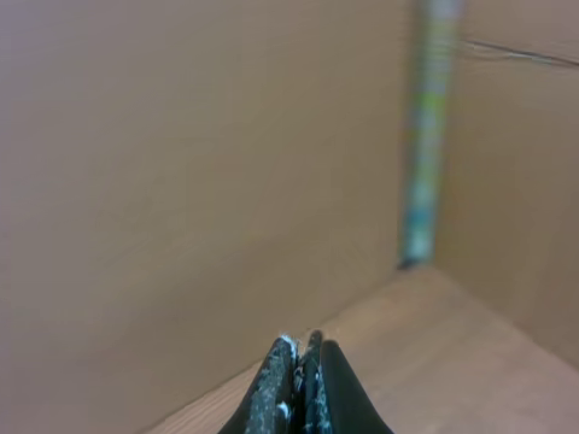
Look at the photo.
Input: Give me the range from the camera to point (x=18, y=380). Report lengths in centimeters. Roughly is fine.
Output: 48cm
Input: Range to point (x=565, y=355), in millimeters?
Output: 576mm
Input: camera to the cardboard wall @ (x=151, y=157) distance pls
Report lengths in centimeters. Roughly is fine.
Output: 44cm
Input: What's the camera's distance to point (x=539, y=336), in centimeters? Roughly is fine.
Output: 61cm
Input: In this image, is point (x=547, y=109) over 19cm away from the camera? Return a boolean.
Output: true
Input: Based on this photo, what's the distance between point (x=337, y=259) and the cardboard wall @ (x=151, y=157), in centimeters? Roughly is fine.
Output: 36cm
